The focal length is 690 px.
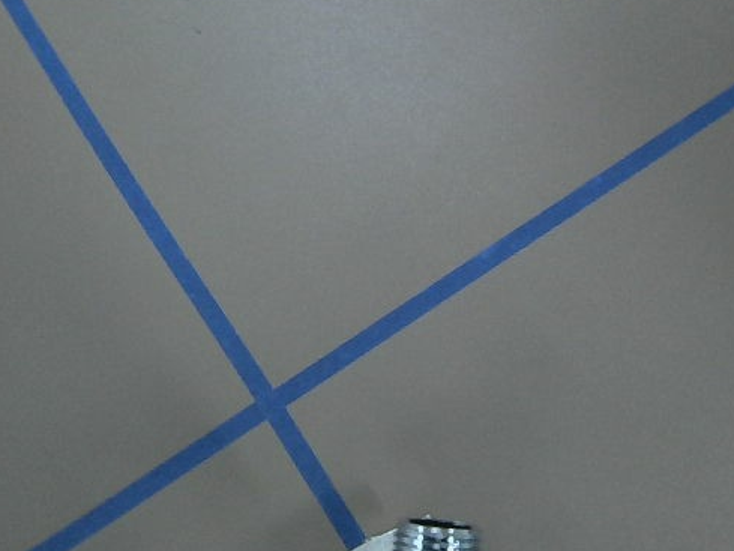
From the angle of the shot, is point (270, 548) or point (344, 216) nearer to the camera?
point (270, 548)

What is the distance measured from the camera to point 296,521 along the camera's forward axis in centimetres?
31.3

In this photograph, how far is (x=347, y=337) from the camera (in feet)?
1.081

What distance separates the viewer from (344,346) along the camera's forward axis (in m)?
0.329

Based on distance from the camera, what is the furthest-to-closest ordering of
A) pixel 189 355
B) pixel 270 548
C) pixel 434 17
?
pixel 434 17 > pixel 189 355 > pixel 270 548

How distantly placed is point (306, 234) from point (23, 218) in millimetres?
143

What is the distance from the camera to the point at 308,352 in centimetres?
32.9

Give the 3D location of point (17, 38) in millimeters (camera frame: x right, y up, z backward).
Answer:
(-186, 126, -371)

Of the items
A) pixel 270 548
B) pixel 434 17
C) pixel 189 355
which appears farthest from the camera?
pixel 434 17

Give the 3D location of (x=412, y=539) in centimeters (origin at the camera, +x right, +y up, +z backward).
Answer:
(1.3, -7.6, -19.7)

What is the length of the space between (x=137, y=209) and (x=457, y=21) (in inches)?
7.49

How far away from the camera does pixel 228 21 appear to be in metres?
0.368

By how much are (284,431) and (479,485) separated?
9.3 cm

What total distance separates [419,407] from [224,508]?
0.330 feet

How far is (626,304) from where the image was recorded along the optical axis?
32.8 centimetres

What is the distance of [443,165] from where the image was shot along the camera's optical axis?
13.62 inches

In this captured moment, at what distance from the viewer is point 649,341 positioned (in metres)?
0.323

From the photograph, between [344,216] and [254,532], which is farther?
[344,216]

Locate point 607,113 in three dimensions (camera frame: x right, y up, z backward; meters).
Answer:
(0.121, 0.081, -0.348)

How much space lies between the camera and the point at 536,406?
31.9cm

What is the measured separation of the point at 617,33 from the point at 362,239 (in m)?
0.170

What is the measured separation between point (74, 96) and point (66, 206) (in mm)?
59
